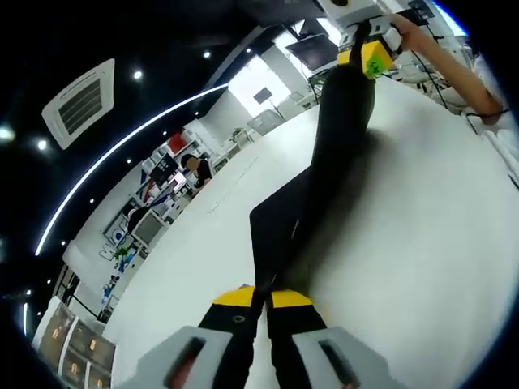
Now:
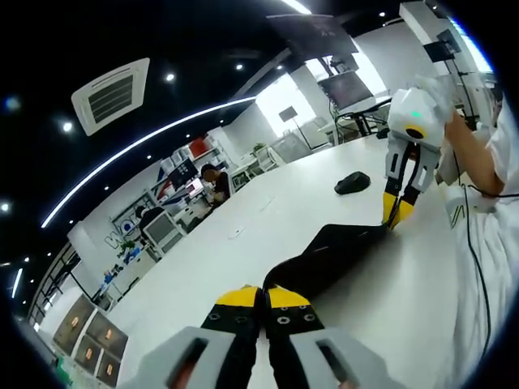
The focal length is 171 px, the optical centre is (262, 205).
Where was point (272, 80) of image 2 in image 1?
[243, 65]
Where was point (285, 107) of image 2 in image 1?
[259, 89]
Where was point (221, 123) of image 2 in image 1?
[197, 115]
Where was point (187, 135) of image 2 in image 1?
[164, 132]
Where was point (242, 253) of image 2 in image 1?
[220, 221]
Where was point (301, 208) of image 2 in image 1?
[283, 159]
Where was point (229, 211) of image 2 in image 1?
[208, 190]
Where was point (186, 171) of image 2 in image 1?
[166, 167]
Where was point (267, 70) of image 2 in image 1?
[236, 55]
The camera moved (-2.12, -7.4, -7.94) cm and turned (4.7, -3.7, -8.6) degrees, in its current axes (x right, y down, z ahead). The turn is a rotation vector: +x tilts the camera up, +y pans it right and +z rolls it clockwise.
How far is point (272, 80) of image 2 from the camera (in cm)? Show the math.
In image 1: (243, 65)
Lens distortion: too large to triangulate
Depth ≈ 427.8 cm
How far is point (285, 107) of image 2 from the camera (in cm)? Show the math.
In image 1: (259, 89)
Lens distortion: too large to triangulate
Depth ≈ 471.8 cm
